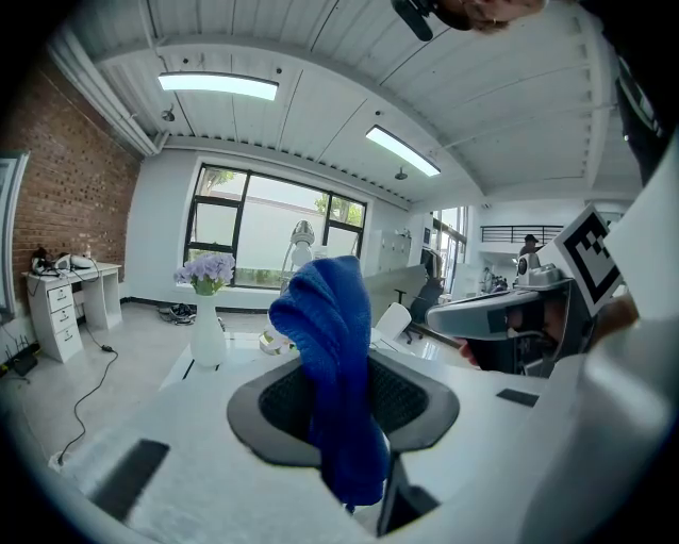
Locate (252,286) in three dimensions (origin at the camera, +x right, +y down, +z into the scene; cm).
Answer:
(-156.8, 27.3, 269.6)

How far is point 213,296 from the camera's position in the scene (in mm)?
334

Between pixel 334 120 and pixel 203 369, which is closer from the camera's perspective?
pixel 203 369

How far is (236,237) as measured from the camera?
246.0 cm

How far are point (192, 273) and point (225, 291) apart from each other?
2.494 metres

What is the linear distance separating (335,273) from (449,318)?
0.337 feet

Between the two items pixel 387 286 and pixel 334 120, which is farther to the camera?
pixel 387 286

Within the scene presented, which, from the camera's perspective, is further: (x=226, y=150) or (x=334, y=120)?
(x=226, y=150)

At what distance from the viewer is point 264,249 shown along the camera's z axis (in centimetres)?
271.5

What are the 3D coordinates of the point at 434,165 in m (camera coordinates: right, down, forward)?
(1.218, -1.358, 1.647)

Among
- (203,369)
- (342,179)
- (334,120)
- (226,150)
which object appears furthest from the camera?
(342,179)

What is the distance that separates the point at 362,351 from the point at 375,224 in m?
3.496

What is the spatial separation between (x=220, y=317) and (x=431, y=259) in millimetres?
4573

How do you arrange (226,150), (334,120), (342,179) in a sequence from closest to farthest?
(334,120) < (226,150) < (342,179)

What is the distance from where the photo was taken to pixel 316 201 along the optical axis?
3.027 metres

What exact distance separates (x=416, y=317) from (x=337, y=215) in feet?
8.003

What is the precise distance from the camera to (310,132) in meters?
1.770

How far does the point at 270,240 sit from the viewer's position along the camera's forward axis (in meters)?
2.744

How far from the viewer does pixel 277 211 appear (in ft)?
8.954

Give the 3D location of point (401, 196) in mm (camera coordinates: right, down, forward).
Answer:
(1439, -1747, 3368)

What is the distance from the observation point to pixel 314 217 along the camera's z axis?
3047 mm

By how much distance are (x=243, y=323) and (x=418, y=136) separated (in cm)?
349.9

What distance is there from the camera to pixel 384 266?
3053 mm
